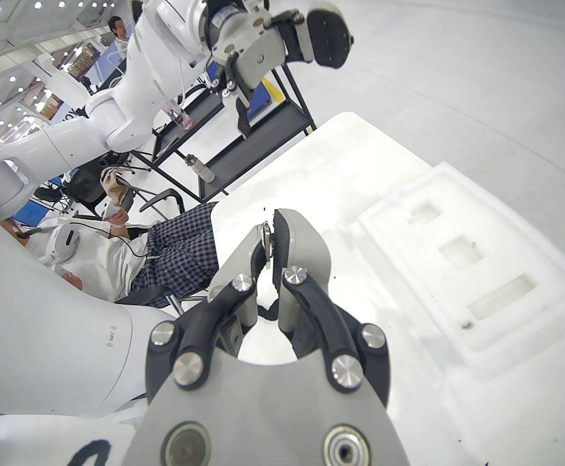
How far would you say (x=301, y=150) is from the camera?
712mm

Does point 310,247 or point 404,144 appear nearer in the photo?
point 310,247

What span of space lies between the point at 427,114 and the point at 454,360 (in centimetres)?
153.1

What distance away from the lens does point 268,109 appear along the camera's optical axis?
93.36 inches

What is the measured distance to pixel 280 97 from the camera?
235.0cm

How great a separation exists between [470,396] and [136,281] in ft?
3.302

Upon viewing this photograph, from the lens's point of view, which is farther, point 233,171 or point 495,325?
point 233,171

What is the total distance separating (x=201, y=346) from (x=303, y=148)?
2.362 ft

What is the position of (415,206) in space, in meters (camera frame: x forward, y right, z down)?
(0.408, 0.279, -0.036)

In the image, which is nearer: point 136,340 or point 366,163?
point 136,340

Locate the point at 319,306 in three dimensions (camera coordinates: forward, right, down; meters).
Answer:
(0.075, 0.016, 0.030)

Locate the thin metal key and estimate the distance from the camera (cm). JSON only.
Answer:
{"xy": [267, 236], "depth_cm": 11.6}

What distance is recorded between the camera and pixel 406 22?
6.231 ft

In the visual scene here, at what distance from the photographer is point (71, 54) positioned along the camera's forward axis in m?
3.727

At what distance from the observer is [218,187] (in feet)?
4.200

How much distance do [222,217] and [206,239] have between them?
149mm

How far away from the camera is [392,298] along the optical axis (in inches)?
15.09

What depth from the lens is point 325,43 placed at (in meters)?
0.186
